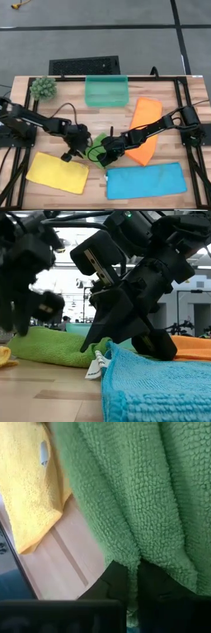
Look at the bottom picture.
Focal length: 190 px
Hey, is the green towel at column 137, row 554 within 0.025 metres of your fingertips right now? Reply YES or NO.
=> YES
